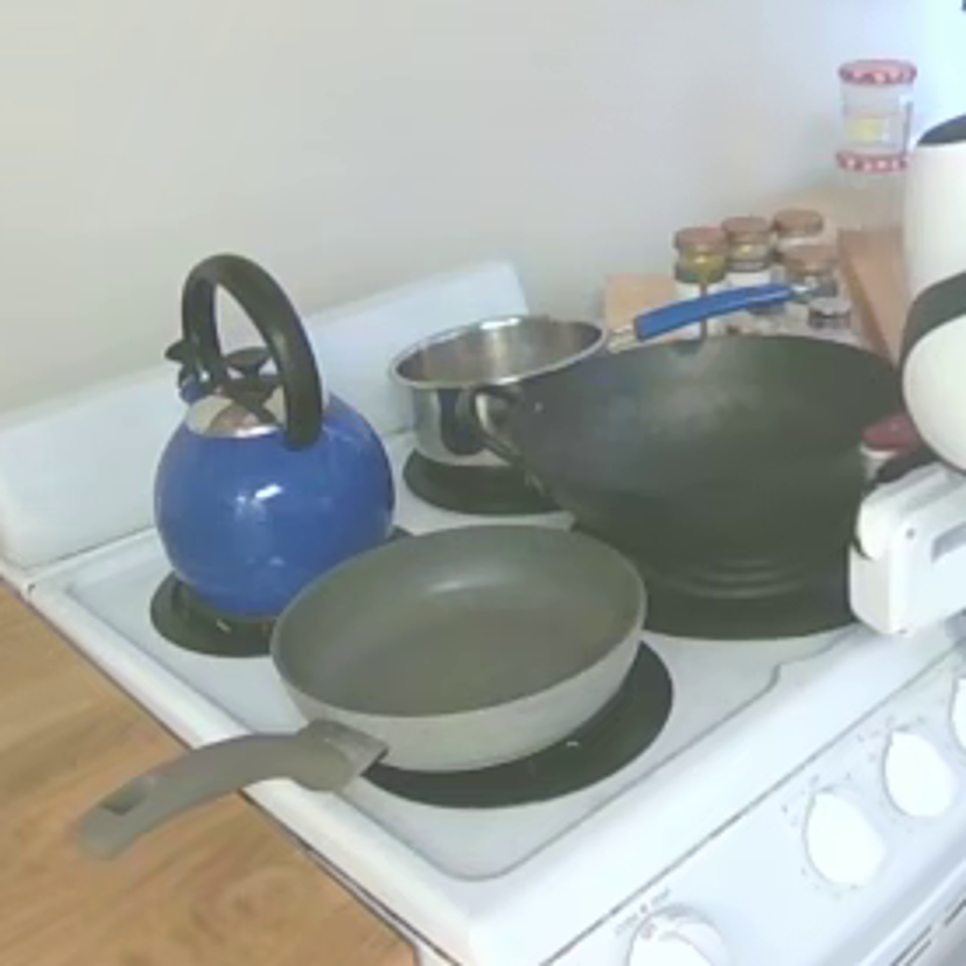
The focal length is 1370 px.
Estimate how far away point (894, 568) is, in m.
0.692
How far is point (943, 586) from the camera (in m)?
0.712
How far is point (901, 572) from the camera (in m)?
0.694
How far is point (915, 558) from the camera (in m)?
0.696
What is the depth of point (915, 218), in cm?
66.6
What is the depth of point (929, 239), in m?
0.661
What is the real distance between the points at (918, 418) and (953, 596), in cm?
17.4
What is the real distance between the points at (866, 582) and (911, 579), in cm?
2.4
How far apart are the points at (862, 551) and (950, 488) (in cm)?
5.5
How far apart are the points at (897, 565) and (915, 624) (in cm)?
4.1
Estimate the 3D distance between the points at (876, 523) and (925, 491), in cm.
3.0
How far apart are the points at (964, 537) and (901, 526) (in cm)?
4.9
